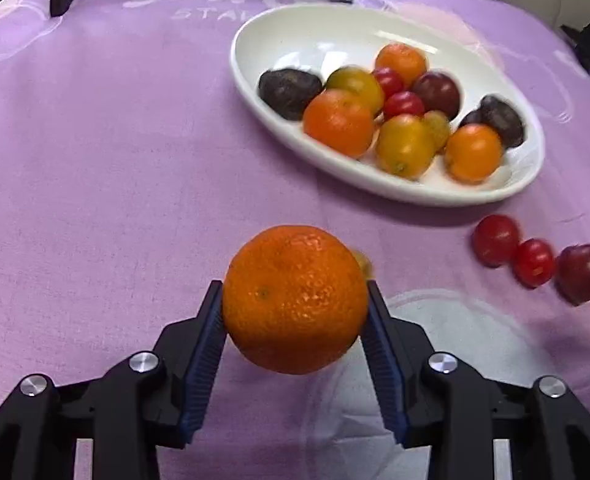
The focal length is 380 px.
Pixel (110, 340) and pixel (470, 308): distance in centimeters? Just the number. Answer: 18.6
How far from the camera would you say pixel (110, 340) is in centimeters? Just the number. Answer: 15.4
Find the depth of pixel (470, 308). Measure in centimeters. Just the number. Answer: 19.3
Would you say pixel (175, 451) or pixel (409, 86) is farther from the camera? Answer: pixel (409, 86)
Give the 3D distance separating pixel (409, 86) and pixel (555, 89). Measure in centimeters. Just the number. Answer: 26.5
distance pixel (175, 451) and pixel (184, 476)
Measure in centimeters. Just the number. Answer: 1.2
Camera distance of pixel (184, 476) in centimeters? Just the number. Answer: 12.9
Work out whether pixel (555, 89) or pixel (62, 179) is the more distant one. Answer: pixel (555, 89)
